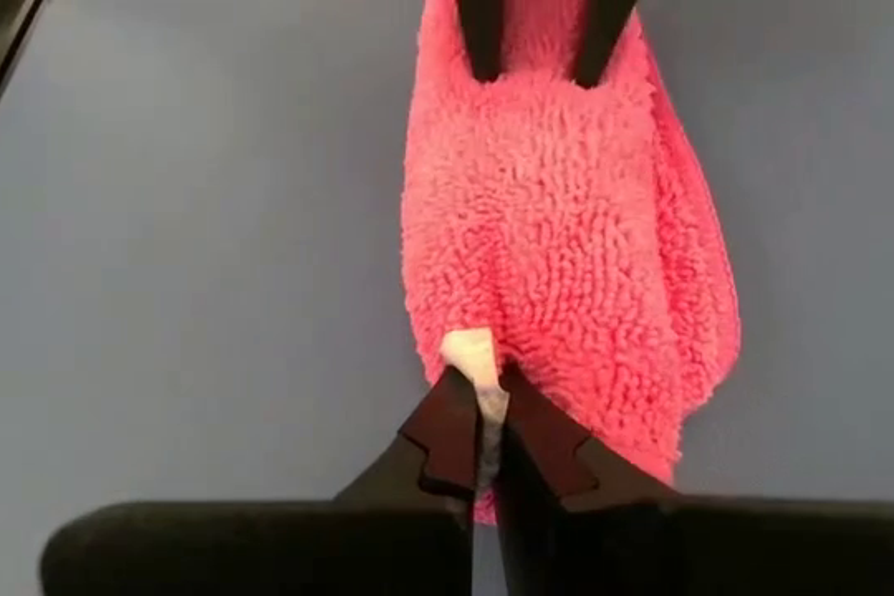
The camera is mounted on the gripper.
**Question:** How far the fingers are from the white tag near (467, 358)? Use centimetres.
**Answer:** About 1.0cm.

